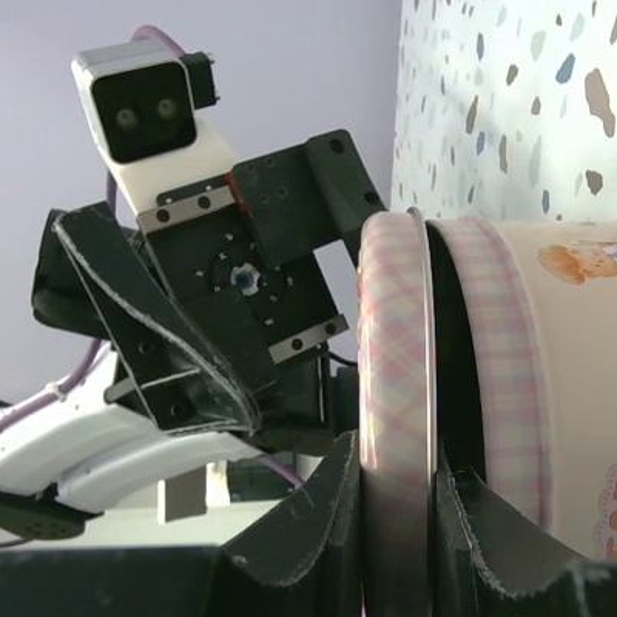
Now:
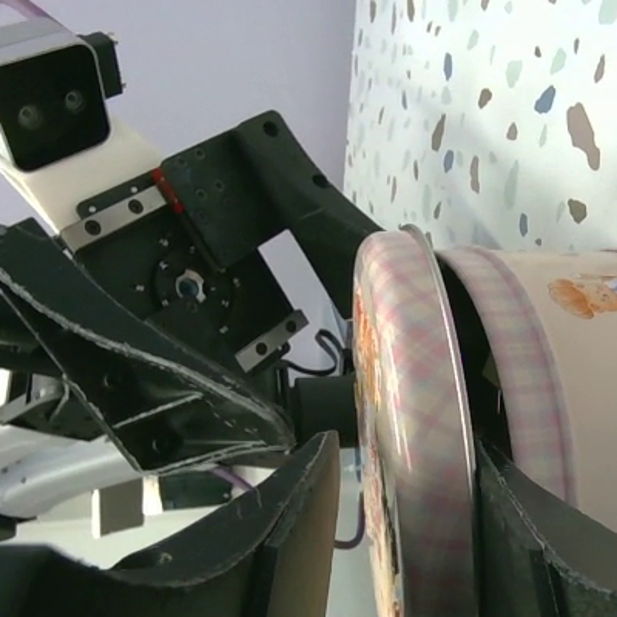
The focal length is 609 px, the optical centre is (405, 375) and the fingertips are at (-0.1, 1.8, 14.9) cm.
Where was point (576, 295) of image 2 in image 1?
[568, 260]
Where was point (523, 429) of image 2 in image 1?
[496, 395]
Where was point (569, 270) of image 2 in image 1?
[567, 237]
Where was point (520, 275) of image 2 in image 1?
[509, 240]
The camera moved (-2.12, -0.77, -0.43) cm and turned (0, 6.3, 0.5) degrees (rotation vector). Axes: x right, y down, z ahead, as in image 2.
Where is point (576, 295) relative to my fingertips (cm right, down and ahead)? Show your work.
Same point in image 1: (568, 260)
Lens distortion: small
Corrected for the turn = (568, 260) rotated by (0, -6.3, -0.5) degrees = (497, 262)
Parallax in x = 497 - 576 = -79 px
Pixels from centre = 497 - 405 = 92 px
Depth = (focal length · move right - pixels from centre · move ahead) / parallax = (609 · (-2.12) - 92 · (-0.43)) / (-79) = (-1291.08 - (-39.56)) / (-79) = -1251.52 / (-79) = 15.8 cm
Right of the camera = (x - centre x) · depth / focal length = (576 - 405) · 15.8 / 609 = 4.4 cm
Down from the camera = (y - centre y) · depth / focal length = (295 - 375) · 15.8 / 609 = -2.1 cm
From the fingertips = (right, down, depth) - fingertips = (4.4, -2.1, 15.8) - (-0.1, 1.8, 14.9) = (4.5, -3.9, 0.9) cm
Between the fingers? no
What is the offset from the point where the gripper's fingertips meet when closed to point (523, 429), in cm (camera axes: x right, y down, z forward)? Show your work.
Same point in image 1: (496, 395)
Lens distortion: small
Corrected for the turn = (496, 395) rotated by (0, -6.3, -0.5) degrees = (429, 394)
Parallax in x = 429 - 523 = -94 px
Pixels from centre = 429 - 405 = 24 px
Depth = (focal length · move right - pixels from centre · move ahead) / parallax = (609 · (-2.12) - 24 · (-0.43)) / (-94) = (-1291.08 - (-10.32)) / (-94) = -1280.76 / (-94) = 13.6 cm
Right of the camera = (x - centre x) · depth / focal length = (523 - 405) · 13.6 / 609 = 2.6 cm
Down from the camera = (y - centre y) · depth / focal length = (429 - 375) · 13.6 / 609 = 1.2 cm
From the fingertips = (right, down, depth) - fingertips = (2.6, 1.2, 13.6) - (-0.1, 1.8, 14.9) = (2.7, -0.6, -1.3) cm
Between the fingers? maybe
